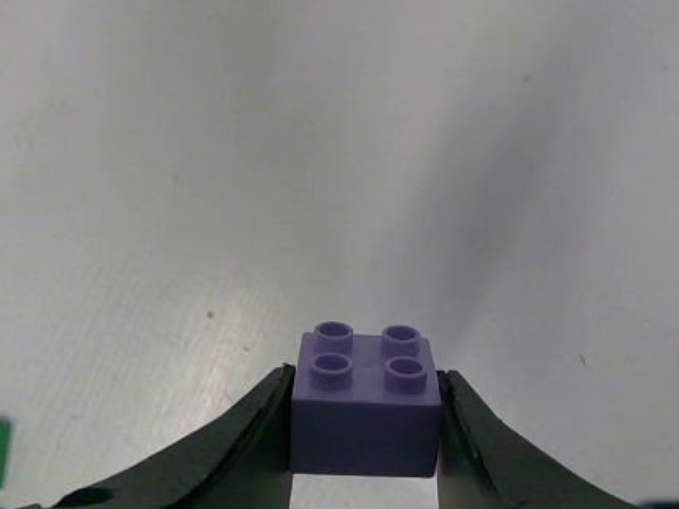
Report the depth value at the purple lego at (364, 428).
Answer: Its depth is about 123 mm.
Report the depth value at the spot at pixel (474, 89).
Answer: Its depth is about 294 mm.
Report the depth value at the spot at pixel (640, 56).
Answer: Its depth is about 293 mm.
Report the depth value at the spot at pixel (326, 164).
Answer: Its depth is about 293 mm.
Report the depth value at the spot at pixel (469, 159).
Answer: Its depth is about 293 mm.
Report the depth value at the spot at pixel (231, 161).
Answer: Its depth is about 293 mm.
